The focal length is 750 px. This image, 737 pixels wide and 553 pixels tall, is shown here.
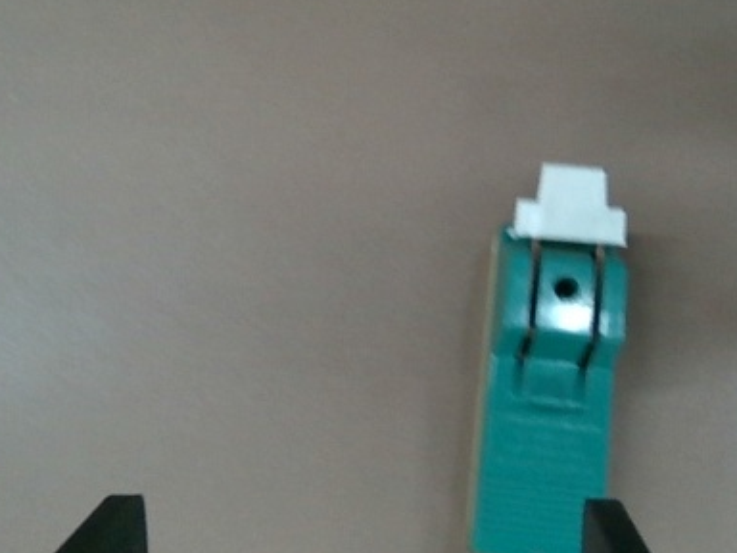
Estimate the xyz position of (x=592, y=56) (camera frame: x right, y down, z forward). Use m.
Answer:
(0.100, -0.098, 0.323)

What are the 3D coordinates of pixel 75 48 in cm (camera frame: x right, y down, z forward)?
(-12.9, -10.1, 33.4)

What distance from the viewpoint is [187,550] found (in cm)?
27.8

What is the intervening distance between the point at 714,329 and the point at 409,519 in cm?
14.2

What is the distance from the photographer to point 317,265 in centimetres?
30.4

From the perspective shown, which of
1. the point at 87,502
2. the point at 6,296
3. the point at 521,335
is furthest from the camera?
the point at 6,296

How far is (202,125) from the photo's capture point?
32.2 cm

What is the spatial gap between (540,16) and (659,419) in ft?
0.598

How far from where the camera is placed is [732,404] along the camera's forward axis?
0.283 meters

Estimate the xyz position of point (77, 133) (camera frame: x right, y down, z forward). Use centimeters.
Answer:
(-12.4, -6.1, 32.3)

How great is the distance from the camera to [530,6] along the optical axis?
33.0 cm

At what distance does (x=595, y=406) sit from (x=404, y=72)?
0.164 m

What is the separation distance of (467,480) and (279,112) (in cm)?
17.1

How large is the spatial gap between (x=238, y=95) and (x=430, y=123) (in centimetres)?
8.4

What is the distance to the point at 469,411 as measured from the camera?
28.6 centimetres

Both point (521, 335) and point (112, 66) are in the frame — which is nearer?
point (521, 335)

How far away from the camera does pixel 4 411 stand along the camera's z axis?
0.294 meters

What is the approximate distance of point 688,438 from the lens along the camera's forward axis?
0.918ft

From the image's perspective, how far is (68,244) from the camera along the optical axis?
0.310 metres

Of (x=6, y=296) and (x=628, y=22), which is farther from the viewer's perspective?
(x=628, y=22)

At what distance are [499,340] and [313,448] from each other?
8.4 cm

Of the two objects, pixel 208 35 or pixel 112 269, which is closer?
pixel 112 269

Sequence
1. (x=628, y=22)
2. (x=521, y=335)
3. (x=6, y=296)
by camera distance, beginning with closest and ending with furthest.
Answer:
1. (x=521, y=335)
2. (x=6, y=296)
3. (x=628, y=22)
